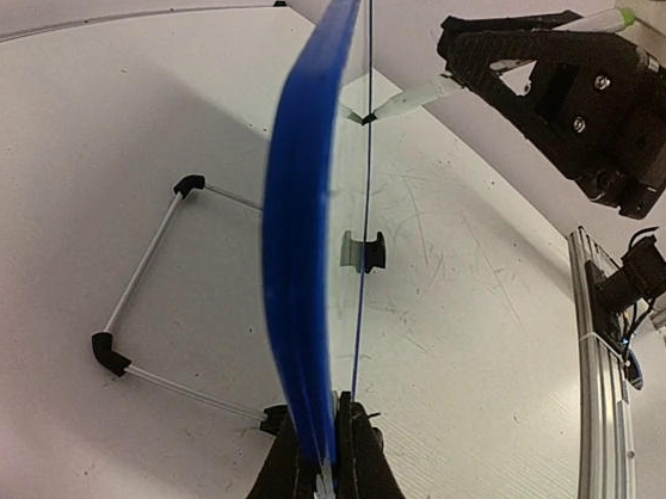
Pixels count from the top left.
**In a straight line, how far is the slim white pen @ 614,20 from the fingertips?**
Approximately 19.2 cm.

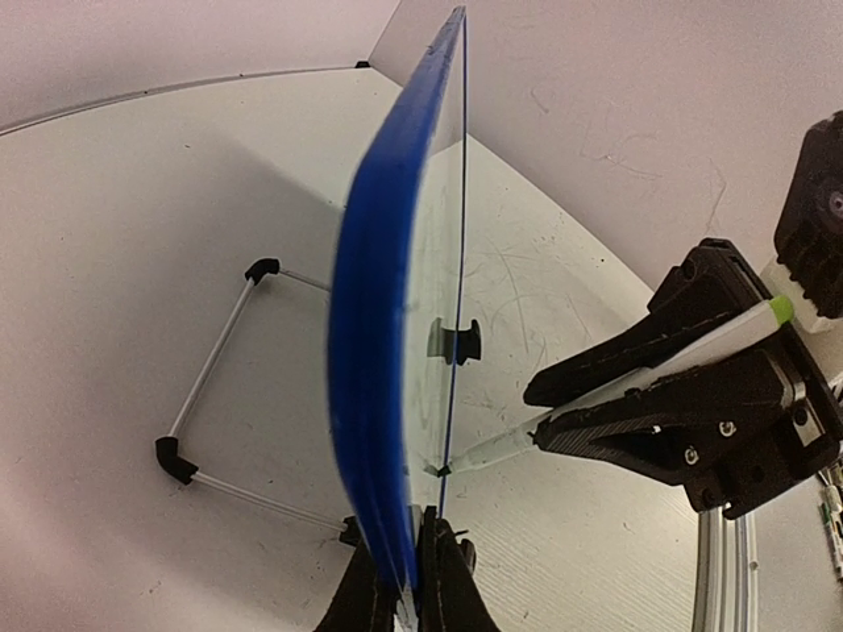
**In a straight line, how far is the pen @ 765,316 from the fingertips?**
Approximately 12.5 cm.

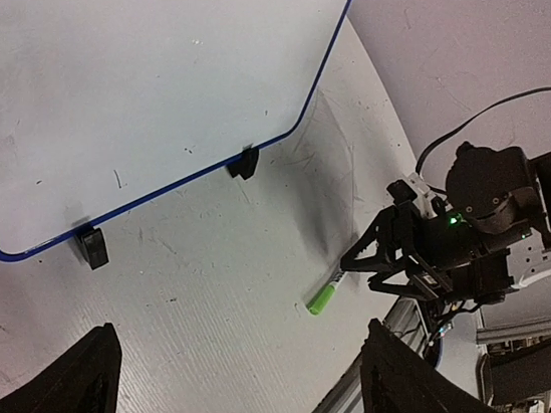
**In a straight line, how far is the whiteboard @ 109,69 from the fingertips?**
Approximately 12.8 cm.

